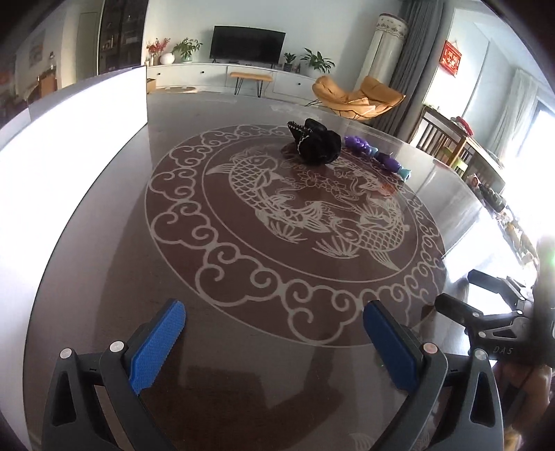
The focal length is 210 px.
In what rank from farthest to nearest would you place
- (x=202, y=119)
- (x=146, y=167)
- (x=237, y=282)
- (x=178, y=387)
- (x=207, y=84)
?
(x=207, y=84) → (x=202, y=119) → (x=146, y=167) → (x=237, y=282) → (x=178, y=387)

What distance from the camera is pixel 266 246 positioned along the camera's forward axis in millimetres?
160

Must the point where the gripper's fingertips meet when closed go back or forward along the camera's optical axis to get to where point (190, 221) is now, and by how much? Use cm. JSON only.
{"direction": "forward", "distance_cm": 2.9}

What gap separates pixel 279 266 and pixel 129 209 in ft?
0.448

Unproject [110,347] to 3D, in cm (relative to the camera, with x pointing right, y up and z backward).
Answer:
(-6.6, -4.4, -6.1)

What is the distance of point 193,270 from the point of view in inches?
5.30

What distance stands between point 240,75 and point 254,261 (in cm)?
252.3

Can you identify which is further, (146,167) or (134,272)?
(146,167)

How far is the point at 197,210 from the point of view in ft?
0.553

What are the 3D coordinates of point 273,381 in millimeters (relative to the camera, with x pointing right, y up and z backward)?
(1, -78, -101)

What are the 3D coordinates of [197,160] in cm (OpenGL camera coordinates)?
(-8.3, 8.9, -21.6)

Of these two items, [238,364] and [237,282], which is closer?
[238,364]

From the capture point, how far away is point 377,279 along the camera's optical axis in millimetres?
161

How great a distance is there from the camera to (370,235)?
0.634 ft

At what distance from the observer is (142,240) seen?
140mm

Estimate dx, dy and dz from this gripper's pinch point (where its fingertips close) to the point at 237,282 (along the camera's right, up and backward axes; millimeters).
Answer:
(-22, 8, -6)

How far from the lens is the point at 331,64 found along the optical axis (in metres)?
1.956

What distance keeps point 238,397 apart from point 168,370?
4.1 centimetres

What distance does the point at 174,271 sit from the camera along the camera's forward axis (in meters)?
0.131

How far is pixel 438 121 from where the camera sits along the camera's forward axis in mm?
1508

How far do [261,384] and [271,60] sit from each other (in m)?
2.966

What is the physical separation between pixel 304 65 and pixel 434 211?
9.032 feet

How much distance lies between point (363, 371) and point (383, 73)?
2945mm

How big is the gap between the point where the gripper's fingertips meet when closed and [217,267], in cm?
4.1

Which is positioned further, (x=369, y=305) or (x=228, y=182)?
(x=228, y=182)

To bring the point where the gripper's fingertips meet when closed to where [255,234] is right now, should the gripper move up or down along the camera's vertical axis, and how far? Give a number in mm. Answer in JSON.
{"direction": "up", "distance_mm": 40}

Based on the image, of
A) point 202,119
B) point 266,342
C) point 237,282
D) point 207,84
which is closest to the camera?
point 266,342
